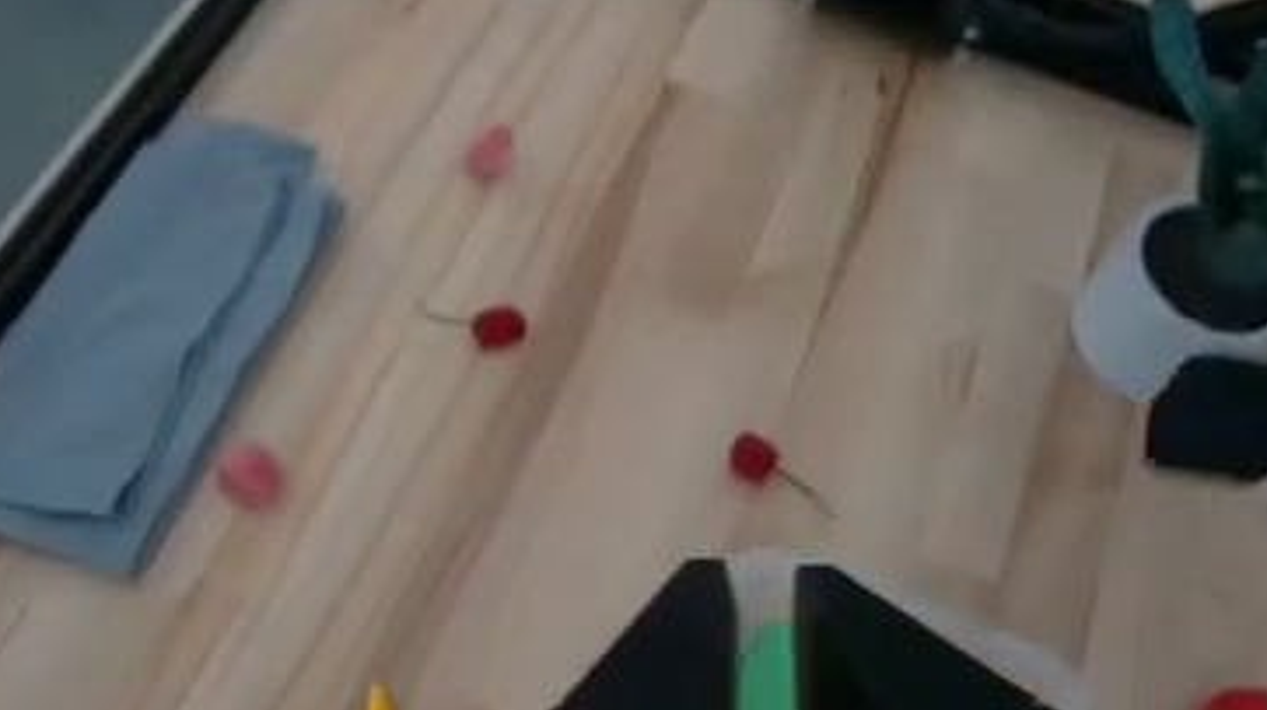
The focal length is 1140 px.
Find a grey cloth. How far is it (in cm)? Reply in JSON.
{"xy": [64, 466], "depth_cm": 53.6}
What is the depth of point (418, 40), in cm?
69.8
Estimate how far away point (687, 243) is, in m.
0.654
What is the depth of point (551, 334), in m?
0.616
